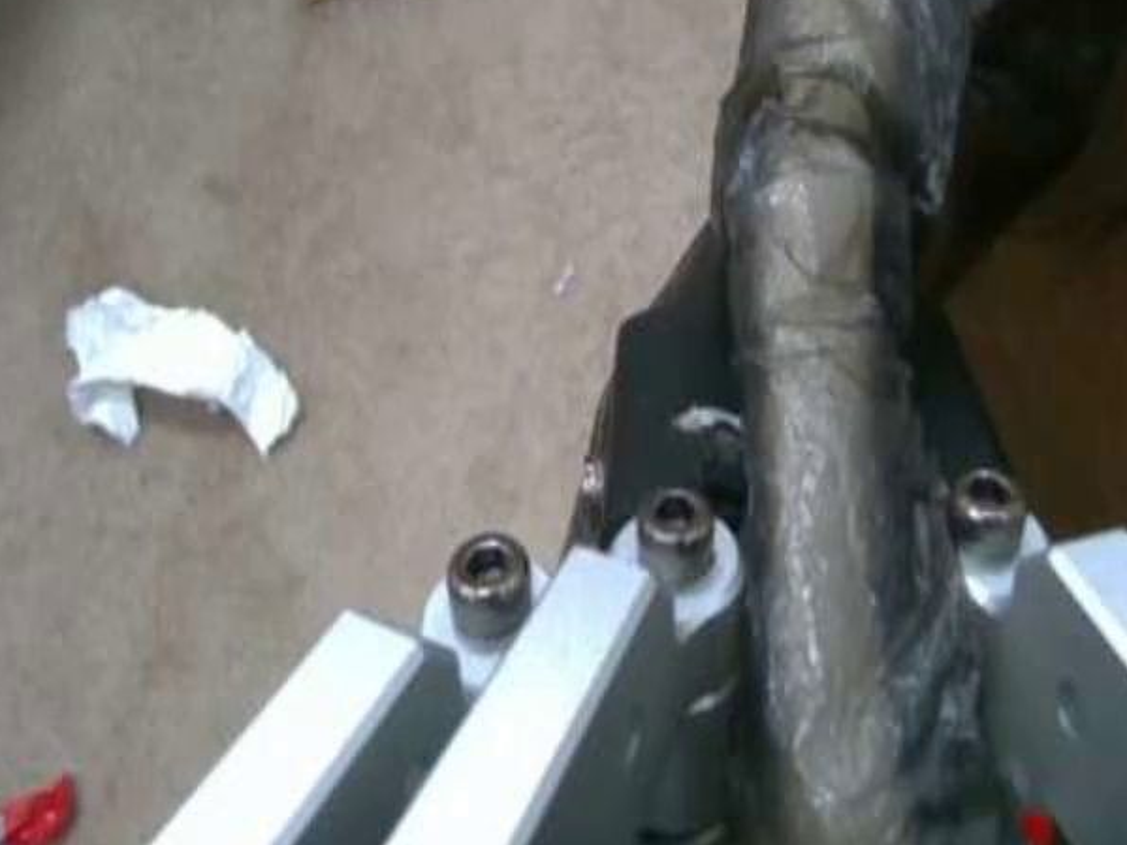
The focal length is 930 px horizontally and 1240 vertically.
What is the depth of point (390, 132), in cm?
79.6
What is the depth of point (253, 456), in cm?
60.5
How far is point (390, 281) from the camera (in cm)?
69.9
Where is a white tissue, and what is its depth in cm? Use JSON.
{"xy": [132, 343], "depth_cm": 62.4}
